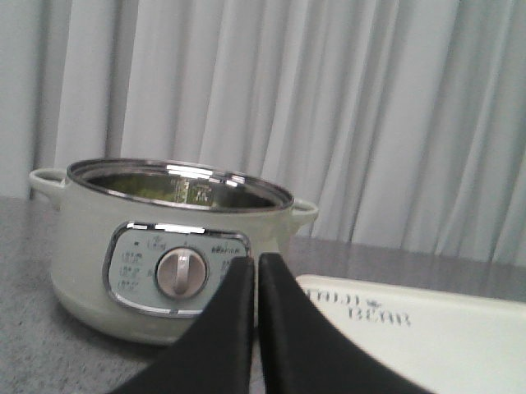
Operator: Relative to my fingertips, how far to the side is the large cream rectangular plastic tray at column 457, row 344? (in millimetres)
Robot: right 234
Operator: vertical offset of the large cream rectangular plastic tray at column 457, row 344 from the tool axis in the tool frame? (in millimetres)
Robot: down 272
Operator: Along the tool's pointing axis, how far past the tip is the large cream rectangular plastic tray at column 457, row 344? (in millimetres) Digits only.
Robot: 256
